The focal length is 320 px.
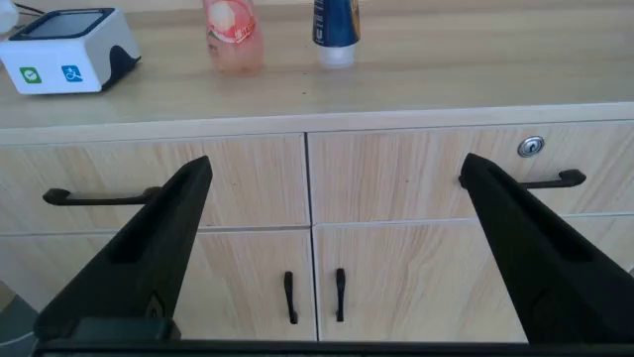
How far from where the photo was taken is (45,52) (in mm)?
294

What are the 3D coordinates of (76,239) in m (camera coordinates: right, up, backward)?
(-0.278, -0.072, -0.372)

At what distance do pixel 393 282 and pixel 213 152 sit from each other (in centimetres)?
29.8

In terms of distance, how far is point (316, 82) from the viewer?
13.49 inches

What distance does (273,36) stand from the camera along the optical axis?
460 millimetres

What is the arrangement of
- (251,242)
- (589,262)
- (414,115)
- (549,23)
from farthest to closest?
(549,23) > (251,242) > (414,115) > (589,262)

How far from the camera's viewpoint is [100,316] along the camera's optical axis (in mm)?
61

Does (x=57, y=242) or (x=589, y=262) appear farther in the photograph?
(x=57, y=242)

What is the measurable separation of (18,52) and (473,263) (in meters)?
0.546

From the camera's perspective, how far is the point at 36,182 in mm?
325

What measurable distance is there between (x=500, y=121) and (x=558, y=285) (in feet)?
0.878

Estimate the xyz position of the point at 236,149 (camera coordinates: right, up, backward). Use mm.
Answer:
(-77, 27, -311)

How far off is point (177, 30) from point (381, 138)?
0.403 m

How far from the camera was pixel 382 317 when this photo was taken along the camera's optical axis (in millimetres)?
522

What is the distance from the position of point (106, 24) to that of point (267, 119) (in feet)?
0.687

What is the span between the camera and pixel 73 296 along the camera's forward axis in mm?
65

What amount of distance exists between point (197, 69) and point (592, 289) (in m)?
0.401

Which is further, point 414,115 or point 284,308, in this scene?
point 284,308

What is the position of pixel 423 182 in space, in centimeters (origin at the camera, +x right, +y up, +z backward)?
(11.4, -0.6, -34.1)

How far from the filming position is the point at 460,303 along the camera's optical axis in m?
0.499

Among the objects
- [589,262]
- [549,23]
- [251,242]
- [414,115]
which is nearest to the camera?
[589,262]

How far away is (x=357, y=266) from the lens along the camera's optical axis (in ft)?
1.367

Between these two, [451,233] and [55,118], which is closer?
[55,118]
